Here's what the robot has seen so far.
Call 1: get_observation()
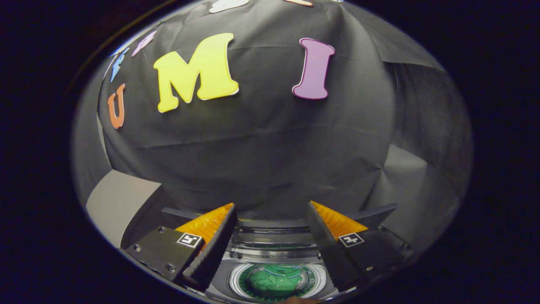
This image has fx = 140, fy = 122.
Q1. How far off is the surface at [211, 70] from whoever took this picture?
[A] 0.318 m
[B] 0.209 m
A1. A

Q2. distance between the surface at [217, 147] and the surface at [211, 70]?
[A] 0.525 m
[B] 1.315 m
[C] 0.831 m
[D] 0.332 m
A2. D

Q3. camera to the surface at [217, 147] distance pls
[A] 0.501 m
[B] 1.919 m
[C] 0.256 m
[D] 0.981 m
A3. A

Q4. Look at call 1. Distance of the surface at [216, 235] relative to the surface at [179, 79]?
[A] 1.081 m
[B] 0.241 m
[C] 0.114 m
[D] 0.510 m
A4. D

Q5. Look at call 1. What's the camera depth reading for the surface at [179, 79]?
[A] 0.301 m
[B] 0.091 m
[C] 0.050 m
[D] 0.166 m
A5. A

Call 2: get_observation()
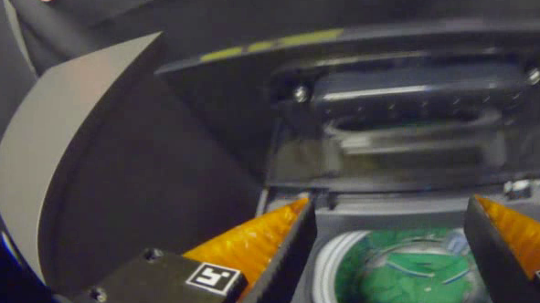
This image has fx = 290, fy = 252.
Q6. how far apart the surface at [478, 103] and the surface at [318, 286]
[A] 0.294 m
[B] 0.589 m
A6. A

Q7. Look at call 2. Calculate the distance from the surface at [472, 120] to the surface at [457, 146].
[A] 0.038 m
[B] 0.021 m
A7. A

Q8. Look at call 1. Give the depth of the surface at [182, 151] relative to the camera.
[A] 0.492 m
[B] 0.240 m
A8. A

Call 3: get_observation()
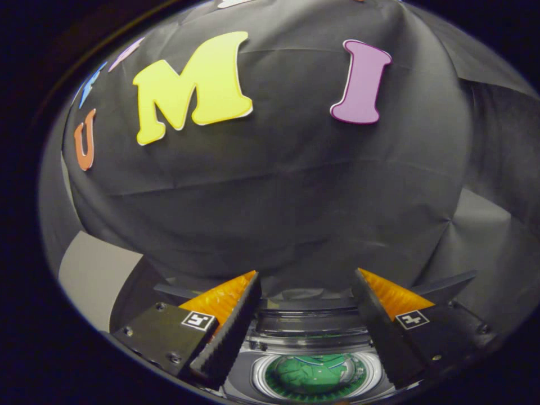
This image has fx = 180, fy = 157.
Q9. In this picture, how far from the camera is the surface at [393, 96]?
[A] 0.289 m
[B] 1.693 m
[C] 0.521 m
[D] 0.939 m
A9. A

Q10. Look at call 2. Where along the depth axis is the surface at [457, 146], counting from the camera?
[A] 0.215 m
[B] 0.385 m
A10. A

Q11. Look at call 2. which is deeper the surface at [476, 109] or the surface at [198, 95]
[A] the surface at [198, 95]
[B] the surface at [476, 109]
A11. A

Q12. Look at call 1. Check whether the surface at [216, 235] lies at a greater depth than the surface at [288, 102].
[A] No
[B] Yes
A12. A

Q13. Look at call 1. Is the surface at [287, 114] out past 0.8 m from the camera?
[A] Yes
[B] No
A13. B

